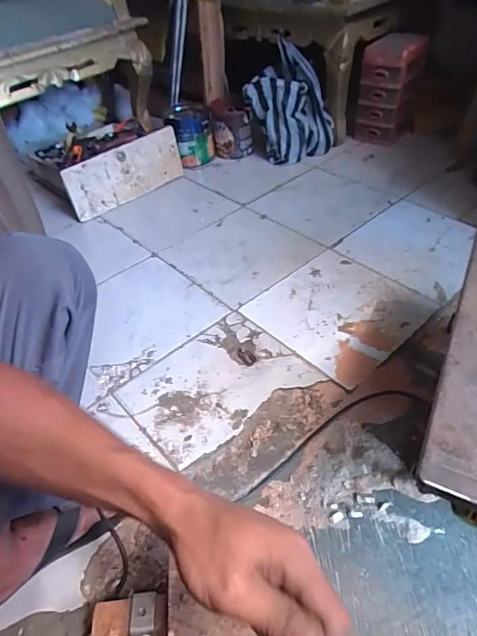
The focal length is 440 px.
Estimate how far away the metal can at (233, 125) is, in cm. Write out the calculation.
Edges: (224, 99), (232, 159)
Real size ≈ 19.3 cm
Apparent size = √((232 - 224)² + (159 - 99)²) = 61 px
Depth = focal length · real size / apparent size = 440 · 19.3 / 61 = 139.2 cm
